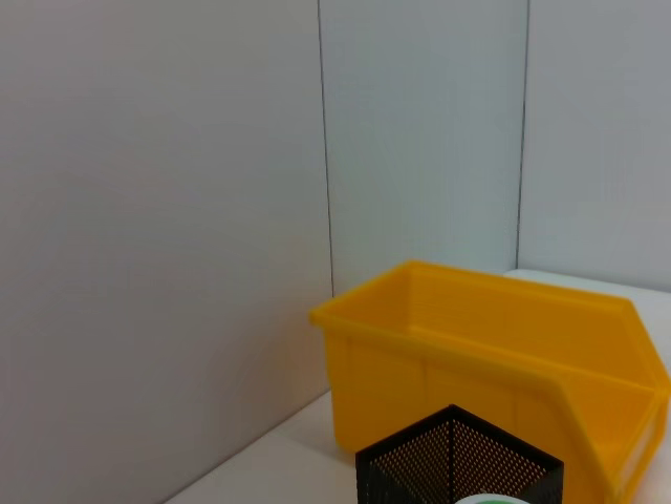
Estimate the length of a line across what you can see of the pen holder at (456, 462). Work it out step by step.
Actual size ~ 9.2 cm
Edges: (356, 454), (548, 454)
Size in the image = 548 - 356 = 192 px
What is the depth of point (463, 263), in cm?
77.7
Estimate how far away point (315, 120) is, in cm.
52.3
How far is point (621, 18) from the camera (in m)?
0.743
